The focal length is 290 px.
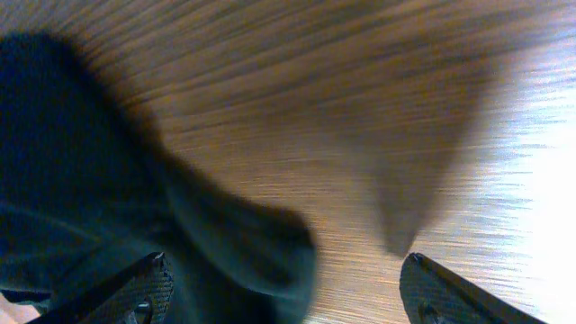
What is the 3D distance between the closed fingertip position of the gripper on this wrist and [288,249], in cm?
2.8

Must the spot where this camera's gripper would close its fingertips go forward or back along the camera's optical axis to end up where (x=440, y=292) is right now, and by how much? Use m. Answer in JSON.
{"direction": "back", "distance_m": 0.023}

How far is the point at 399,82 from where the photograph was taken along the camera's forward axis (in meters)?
0.073

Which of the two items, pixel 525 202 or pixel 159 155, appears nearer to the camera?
pixel 525 202

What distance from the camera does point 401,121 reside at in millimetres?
77

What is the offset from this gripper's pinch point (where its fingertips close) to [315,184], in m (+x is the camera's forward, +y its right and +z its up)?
(0.006, 0.011, 0.027)

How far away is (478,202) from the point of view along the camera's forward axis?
0.263ft

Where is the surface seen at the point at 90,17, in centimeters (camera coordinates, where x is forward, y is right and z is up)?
(10.3, -7.0, 5.1)

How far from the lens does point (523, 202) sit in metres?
0.075

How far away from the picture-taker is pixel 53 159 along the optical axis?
13.5cm

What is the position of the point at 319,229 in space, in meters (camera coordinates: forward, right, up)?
(0.111, 0.013, -0.026)

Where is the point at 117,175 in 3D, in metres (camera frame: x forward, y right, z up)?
(0.134, -0.078, -0.006)

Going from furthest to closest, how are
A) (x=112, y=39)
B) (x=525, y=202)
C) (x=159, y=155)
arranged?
(x=159, y=155), (x=112, y=39), (x=525, y=202)

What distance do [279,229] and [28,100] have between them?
4.89 inches

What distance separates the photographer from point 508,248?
0.275 feet

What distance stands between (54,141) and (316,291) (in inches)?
5.44

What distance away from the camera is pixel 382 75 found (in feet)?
0.241

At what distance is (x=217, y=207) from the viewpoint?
0.129m

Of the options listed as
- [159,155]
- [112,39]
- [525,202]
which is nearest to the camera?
[525,202]

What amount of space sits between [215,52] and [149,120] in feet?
0.156

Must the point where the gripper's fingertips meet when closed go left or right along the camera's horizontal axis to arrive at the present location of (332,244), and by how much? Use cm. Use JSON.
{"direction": "right", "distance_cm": 1.8}

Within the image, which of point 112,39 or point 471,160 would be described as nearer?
point 471,160

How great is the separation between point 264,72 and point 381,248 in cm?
7.2

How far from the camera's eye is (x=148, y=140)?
12.6cm

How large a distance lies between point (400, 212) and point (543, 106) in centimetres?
4.5

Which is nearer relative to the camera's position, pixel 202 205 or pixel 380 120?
pixel 380 120

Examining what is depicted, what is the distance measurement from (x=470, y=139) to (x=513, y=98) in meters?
0.013
